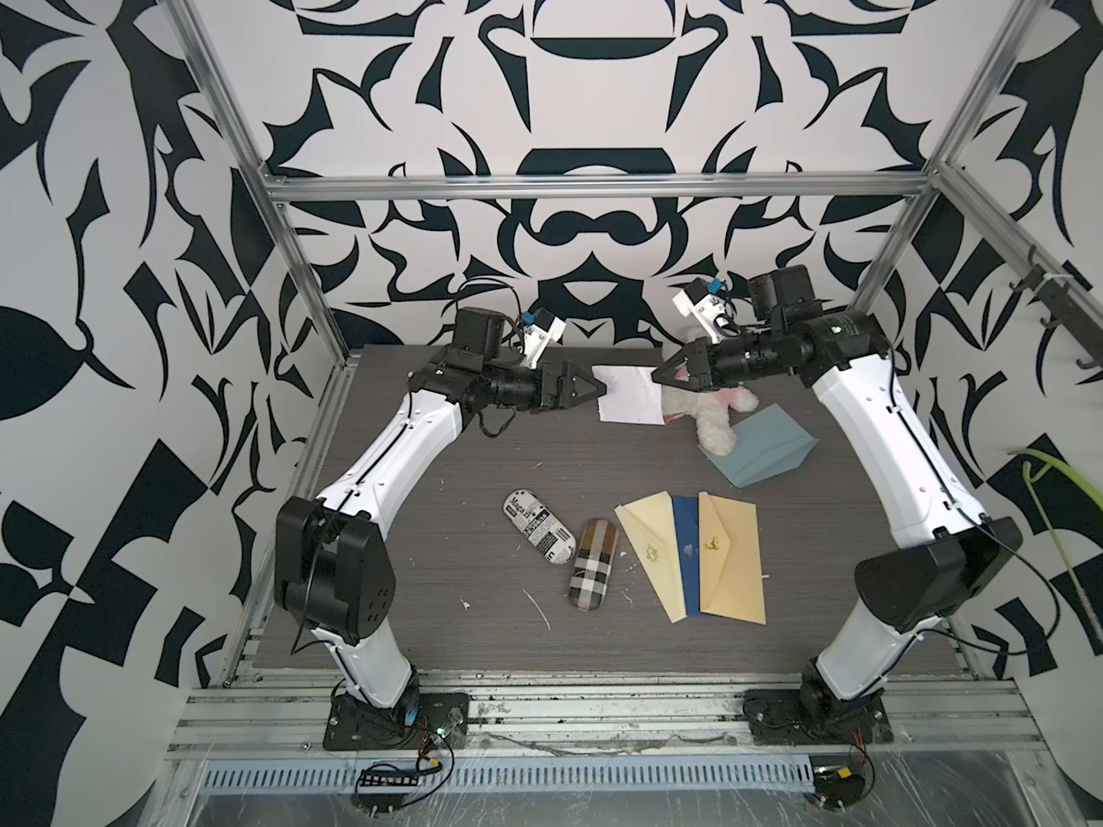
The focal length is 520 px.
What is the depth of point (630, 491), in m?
0.99
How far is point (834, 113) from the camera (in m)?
0.86
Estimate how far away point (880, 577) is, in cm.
50.0
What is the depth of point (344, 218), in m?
0.99
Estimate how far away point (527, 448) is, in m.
1.05
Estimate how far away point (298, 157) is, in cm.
90.8
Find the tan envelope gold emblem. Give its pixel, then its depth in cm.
(730, 571), 88.4 cm
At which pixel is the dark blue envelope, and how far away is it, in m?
(686, 509), 0.957 m
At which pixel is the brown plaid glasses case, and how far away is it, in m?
(591, 572), 0.862 m
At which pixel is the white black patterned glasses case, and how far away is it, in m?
(531, 517), 0.922 m
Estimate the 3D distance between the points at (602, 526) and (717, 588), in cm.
21.2
